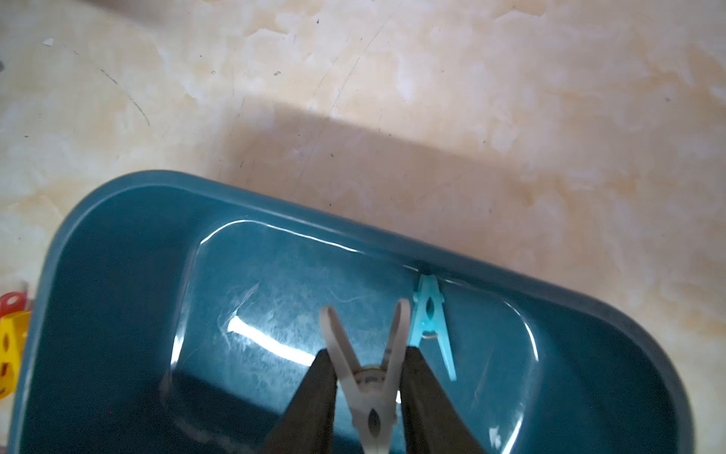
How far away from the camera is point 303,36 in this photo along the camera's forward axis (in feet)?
0.519

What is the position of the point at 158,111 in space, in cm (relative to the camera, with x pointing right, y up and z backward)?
(-13.3, 6.8, -16.5)

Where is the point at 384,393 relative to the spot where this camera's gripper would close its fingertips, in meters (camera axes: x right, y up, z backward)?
(0.006, 0.002, 0.017)

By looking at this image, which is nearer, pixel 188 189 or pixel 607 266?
pixel 188 189

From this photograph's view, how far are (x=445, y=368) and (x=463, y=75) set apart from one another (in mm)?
163

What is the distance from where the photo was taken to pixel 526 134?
0.151m

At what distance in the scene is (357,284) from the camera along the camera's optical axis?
0.152 m

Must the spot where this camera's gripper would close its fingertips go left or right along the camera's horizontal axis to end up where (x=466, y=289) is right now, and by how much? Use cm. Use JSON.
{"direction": "right", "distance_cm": 6.0}

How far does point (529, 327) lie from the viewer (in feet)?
0.486

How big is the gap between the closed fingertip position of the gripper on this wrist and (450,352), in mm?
74

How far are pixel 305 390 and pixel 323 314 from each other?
0.029 metres

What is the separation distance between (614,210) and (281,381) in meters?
0.220

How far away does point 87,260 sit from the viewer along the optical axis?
0.102m

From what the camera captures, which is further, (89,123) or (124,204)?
(89,123)

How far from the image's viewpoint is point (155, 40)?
164 millimetres

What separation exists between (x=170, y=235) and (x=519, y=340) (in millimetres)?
201

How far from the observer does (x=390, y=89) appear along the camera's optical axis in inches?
6.12

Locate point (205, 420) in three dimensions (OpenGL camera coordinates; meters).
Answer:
(-0.097, -0.113, -0.156)

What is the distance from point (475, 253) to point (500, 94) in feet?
0.294

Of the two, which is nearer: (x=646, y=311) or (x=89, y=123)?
(x=646, y=311)

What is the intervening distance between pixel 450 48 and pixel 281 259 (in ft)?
0.512

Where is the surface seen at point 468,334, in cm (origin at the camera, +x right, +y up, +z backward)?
(6.2, -6.0, -14.9)

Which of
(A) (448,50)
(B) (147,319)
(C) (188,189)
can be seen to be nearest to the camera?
(C) (188,189)

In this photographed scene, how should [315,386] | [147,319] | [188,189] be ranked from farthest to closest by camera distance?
1. [147,319]
2. [188,189]
3. [315,386]

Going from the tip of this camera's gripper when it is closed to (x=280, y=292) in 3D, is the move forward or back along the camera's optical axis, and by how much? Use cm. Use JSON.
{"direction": "forward", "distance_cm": 5.9}

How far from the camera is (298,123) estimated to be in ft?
0.520

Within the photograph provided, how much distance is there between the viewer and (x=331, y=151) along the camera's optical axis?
6.20 inches
